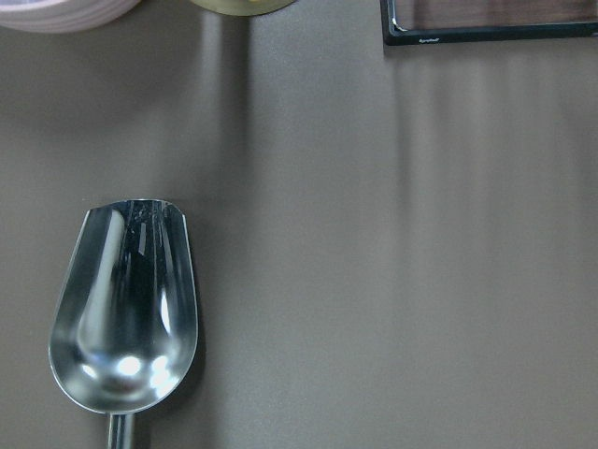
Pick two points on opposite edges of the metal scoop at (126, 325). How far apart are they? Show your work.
Real span ≈ 14.7 cm
Edges: (105, 413), (158, 200)
Span in pixels = sqrt((158 - 105)^2 + (413 - 200)^2) = 219 px
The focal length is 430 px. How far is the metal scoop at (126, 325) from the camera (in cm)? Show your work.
Depth = focal length * real span / span in pixels = 430 * 14.7 / 219 = 28.9 cm
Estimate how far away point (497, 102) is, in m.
0.348
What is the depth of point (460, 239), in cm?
34.3
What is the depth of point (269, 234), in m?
0.335
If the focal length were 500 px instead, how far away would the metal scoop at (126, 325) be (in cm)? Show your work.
Depth = focal length * real span / span in pixels = 500 * 14.7 / 219 = 33.6 cm
